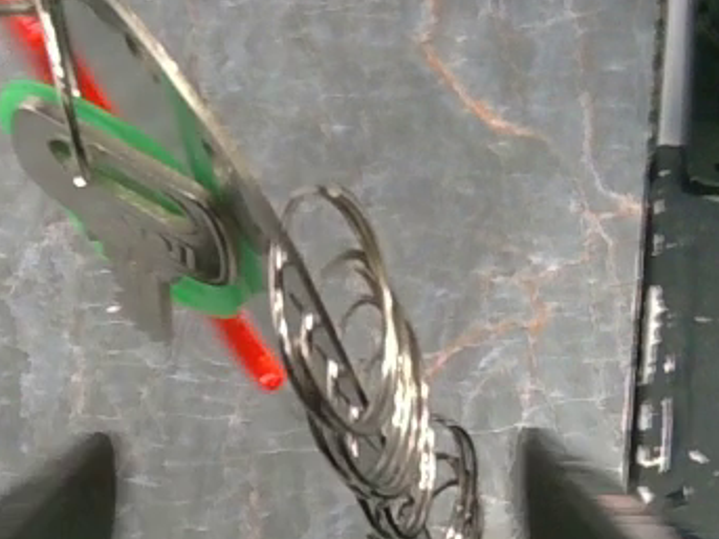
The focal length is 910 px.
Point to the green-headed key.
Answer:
(216, 259)

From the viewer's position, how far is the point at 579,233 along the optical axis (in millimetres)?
414

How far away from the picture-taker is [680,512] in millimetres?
347

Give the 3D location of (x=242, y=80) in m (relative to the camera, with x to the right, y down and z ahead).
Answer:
(-0.060, -0.094, 0.465)

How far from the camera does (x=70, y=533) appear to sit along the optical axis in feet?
0.38

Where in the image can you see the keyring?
(399, 464)

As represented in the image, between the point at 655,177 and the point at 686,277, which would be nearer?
the point at 686,277

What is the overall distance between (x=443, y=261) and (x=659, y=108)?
13.7 cm

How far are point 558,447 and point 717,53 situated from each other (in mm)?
213

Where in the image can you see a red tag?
[258, 349]

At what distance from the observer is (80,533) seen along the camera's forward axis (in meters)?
0.12

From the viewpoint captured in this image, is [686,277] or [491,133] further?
[491,133]

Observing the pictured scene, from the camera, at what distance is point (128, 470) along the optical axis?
1.185 feet

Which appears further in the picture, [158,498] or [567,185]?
[567,185]

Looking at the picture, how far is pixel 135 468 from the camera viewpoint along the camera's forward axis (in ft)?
1.19

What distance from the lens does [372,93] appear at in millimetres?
458

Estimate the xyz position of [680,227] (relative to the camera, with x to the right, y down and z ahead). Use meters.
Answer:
(0.143, -0.018, 0.413)

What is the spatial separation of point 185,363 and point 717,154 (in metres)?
0.26

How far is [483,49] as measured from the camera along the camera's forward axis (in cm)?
47.0

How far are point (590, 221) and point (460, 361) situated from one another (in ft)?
0.30
